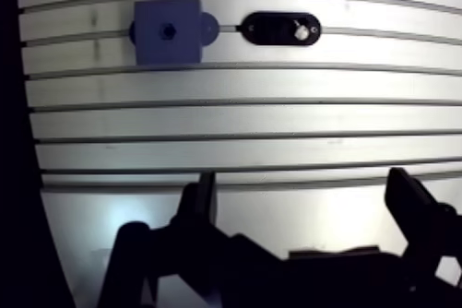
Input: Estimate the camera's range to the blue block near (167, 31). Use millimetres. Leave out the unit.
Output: 389
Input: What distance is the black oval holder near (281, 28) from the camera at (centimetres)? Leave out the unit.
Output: 44.3
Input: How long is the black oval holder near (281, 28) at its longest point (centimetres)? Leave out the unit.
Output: 11.2
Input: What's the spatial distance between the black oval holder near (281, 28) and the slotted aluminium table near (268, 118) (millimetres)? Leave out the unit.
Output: 126
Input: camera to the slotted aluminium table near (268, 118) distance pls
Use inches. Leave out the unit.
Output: 19.4
